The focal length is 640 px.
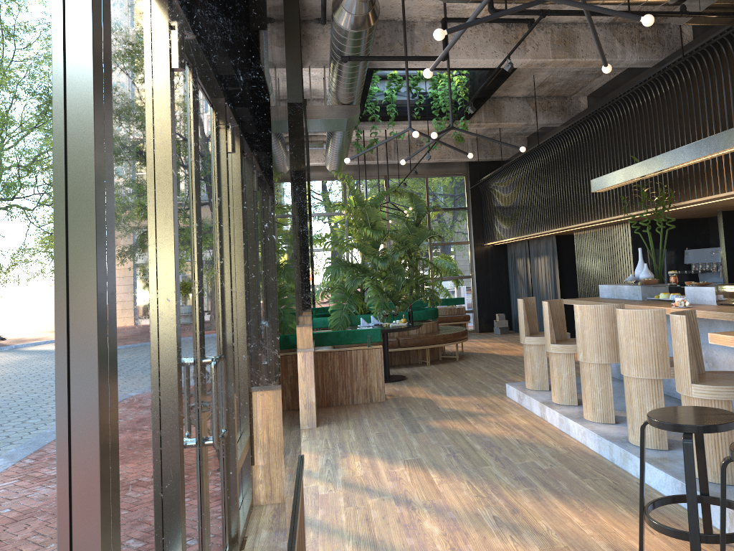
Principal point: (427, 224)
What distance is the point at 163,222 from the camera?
1.49m

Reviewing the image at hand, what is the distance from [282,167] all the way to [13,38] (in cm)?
86

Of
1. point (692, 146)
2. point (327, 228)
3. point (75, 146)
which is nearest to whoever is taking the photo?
point (75, 146)

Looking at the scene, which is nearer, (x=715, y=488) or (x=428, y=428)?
(x=715, y=488)

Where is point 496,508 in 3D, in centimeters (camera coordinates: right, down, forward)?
(42, 174, 390)

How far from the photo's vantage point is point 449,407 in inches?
271

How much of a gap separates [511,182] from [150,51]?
11.5 m

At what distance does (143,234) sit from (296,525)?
0.91m

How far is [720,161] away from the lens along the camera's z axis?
20.3 ft

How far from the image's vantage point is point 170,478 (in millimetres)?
1447

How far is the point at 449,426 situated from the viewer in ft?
19.8

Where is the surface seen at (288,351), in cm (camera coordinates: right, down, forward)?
(-41, 37, 188)

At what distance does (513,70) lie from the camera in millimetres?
8388

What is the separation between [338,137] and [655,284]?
4.93 m

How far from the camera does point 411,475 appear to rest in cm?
463

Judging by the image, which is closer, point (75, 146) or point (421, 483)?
point (75, 146)

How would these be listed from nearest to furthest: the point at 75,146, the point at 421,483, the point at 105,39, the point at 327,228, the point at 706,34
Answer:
the point at 75,146, the point at 105,39, the point at 421,483, the point at 706,34, the point at 327,228

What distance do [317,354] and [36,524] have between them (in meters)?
6.23

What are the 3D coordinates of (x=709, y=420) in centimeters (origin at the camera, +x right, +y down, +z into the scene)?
(131, 91, 296)

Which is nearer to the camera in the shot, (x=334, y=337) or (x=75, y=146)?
(x=75, y=146)

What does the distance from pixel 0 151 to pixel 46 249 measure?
249mm

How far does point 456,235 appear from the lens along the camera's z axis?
15130 mm

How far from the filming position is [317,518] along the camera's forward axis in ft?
12.8
